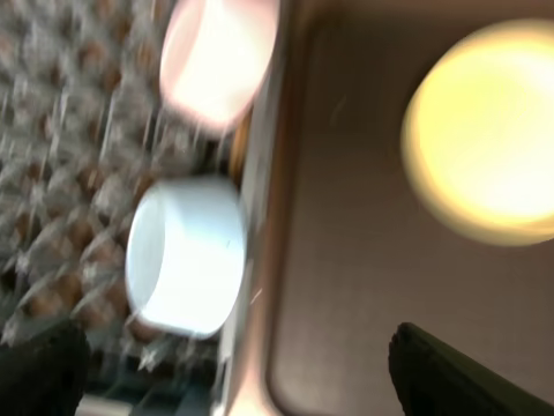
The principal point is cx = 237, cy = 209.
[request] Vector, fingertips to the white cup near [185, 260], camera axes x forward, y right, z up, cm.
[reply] (13.7, -3.2, 0.2)
